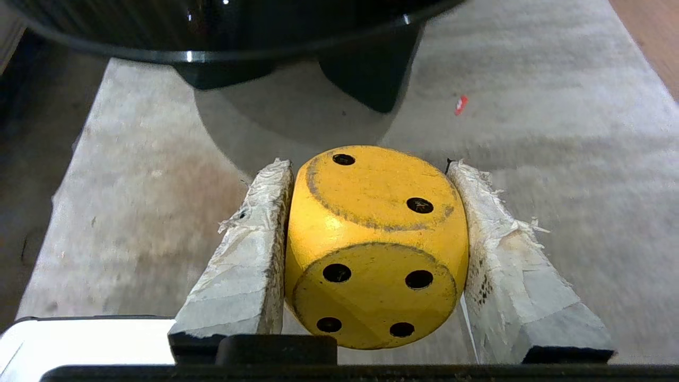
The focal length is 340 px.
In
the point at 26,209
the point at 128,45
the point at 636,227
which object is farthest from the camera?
the point at 26,209

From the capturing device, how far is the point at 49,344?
41.6 centimetres

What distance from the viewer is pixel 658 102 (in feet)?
2.721

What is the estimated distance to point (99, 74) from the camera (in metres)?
1.011

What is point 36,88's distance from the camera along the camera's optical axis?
1000mm

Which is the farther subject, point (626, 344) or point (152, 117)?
point (152, 117)

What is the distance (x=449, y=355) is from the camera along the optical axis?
1.978ft

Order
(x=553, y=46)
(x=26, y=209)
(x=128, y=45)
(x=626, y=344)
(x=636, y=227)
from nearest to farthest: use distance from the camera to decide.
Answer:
(x=128, y=45) < (x=626, y=344) < (x=636, y=227) < (x=26, y=209) < (x=553, y=46)

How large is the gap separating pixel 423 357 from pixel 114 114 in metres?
0.975

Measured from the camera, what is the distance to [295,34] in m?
0.391

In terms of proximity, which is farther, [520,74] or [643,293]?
[520,74]

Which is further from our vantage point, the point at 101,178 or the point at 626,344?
the point at 101,178

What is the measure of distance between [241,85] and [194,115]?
15.0cm

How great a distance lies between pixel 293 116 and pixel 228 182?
23.4 centimetres

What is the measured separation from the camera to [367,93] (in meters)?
0.831

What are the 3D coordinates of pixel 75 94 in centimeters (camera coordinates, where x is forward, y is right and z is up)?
(97.7, -76.0, 28.7)

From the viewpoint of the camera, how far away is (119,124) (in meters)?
0.911

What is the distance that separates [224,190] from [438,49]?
0.691 m

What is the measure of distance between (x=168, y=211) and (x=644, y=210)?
1.021 m

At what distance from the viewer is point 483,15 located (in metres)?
1.011

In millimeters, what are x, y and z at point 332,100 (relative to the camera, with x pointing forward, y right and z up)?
(897, -19, 247)

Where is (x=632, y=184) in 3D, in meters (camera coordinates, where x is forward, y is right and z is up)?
(0.729, 0.628, 0.022)

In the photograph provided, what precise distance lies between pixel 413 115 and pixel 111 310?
2.590ft
